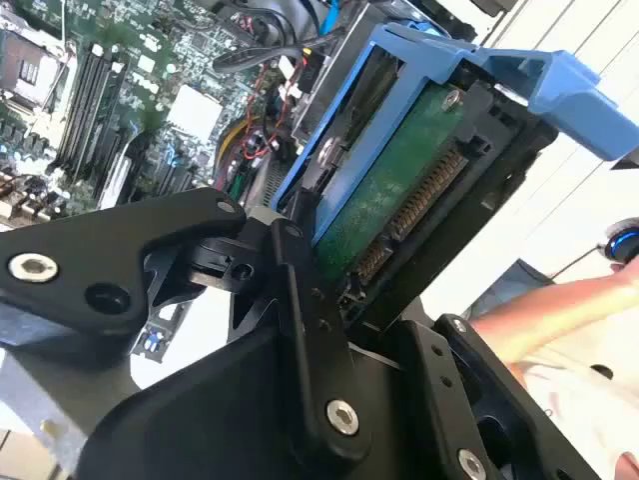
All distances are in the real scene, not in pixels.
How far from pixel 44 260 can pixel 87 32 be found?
16.08 inches

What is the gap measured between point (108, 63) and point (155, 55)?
4.4 centimetres

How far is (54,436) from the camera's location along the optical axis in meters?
0.06

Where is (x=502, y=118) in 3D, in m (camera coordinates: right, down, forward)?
(0.041, -0.027, 0.088)

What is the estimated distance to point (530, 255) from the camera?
640 millimetres

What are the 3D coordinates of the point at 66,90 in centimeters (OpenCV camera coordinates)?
(-25.6, -15.0, 39.8)

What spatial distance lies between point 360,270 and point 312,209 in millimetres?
39

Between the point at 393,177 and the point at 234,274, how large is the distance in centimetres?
5.3

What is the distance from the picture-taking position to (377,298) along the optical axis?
0.11 m

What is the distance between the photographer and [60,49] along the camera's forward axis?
1.237 feet

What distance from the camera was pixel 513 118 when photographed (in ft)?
0.28

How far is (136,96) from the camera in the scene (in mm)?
407

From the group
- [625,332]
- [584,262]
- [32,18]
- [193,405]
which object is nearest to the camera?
[193,405]

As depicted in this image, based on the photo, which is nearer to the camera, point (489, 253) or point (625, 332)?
point (489, 253)

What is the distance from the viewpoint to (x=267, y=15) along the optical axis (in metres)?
0.37

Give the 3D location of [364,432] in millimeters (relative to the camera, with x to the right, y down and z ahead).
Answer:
(8, 32, 65)

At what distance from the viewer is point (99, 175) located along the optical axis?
17.34 inches

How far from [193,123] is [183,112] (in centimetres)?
1.4

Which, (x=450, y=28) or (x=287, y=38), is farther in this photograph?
(x=287, y=38)

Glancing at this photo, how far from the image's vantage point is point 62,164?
1.423 feet

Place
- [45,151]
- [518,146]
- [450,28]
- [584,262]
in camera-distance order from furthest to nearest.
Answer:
[584,262] > [45,151] > [450,28] > [518,146]

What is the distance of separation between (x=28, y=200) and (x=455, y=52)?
51.3cm

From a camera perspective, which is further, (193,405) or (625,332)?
(625,332)
